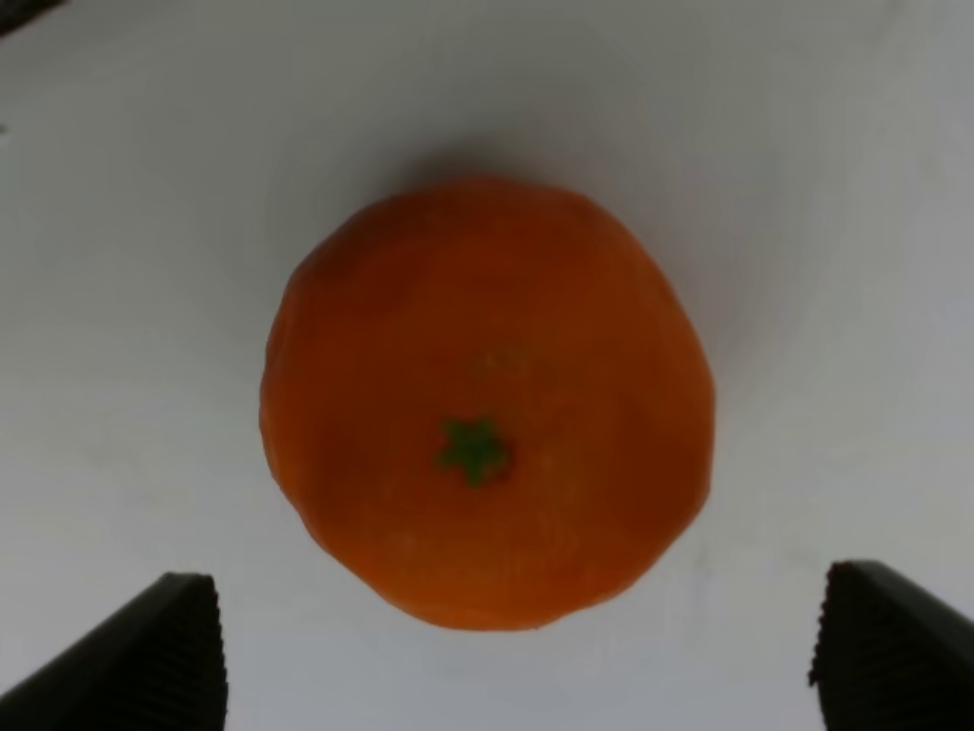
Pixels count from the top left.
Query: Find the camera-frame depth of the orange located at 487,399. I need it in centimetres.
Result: The depth is 12.8 centimetres.
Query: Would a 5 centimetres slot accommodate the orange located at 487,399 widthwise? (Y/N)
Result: N
